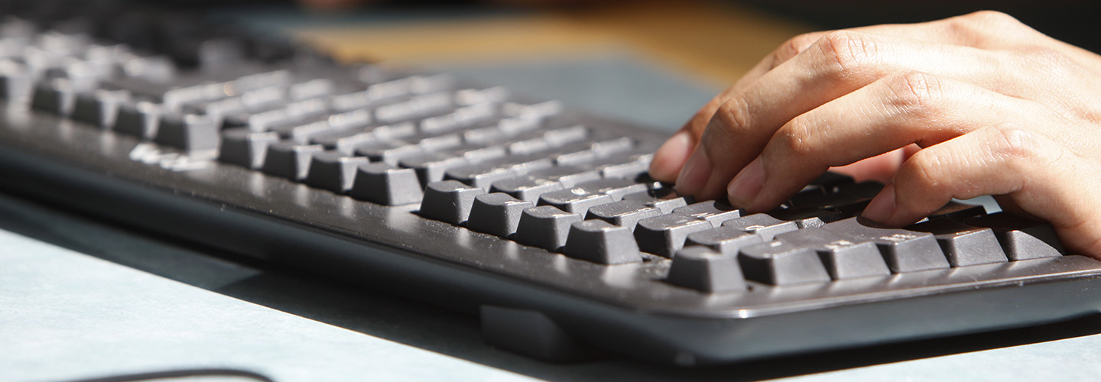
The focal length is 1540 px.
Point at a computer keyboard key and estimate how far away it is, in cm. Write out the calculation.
Pixel: (894, 244)
Edges: (827, 224), (949, 265)
Size in pixels = √((949 - 827)² + (265 - 224)²) = 129 px
Actual size ≈ 2.4 cm
Distance = focal length · actual size / size in pixels = 1540 · 2.4 / 129 = 28.7 cm
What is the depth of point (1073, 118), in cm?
33.6
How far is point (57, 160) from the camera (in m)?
0.370
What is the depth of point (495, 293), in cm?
28.6
